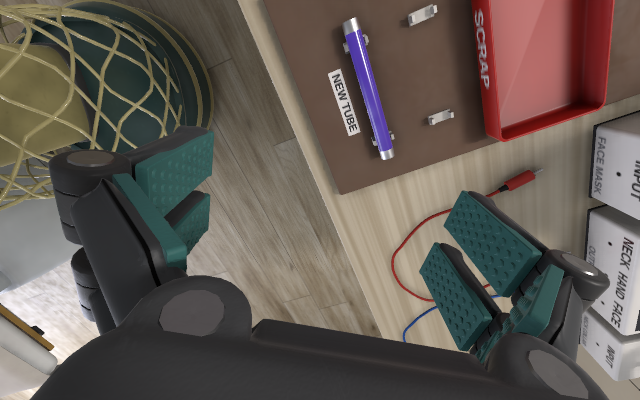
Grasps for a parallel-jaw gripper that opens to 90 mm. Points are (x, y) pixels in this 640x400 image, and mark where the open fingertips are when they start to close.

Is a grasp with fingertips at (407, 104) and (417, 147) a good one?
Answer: No

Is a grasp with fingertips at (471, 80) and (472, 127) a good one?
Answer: No

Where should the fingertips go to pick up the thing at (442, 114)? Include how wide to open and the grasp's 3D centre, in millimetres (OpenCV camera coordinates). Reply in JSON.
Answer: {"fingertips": [[413, 126], [465, 106]], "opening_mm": 56, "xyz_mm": [131, -92, 295]}

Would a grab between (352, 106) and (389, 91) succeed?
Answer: Yes

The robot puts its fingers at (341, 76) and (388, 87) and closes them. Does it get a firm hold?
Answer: Yes

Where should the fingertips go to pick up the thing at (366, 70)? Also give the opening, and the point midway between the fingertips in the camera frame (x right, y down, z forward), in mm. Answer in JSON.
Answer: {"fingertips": [[352, 101], [386, 88]], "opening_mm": 38, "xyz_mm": [52, -112, 284]}

